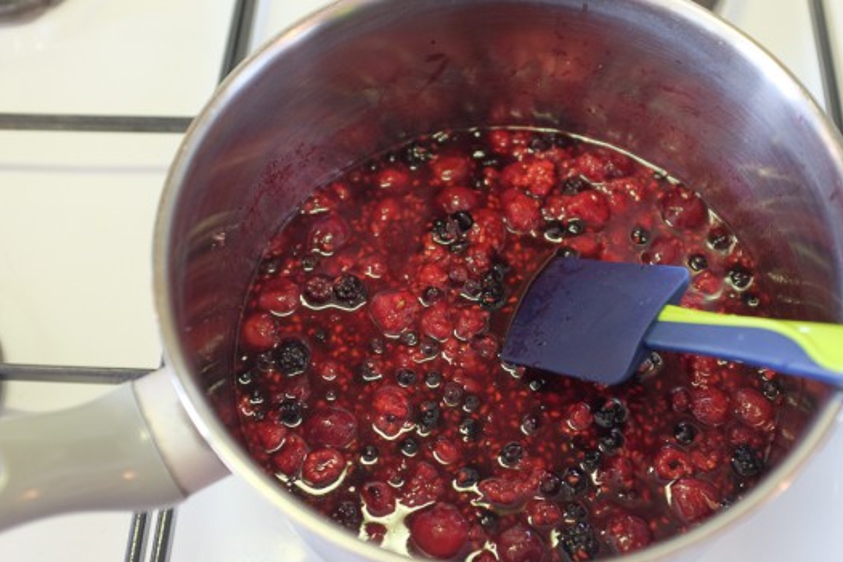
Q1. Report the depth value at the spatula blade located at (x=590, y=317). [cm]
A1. 37.6 cm

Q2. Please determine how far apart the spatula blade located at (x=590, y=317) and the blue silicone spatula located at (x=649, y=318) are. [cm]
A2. 2.0 cm

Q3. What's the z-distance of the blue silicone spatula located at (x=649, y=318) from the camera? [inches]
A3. 14.2 in

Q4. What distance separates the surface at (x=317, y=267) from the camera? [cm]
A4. 40.6 cm

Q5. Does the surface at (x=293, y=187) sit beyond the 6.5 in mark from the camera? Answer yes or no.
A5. yes

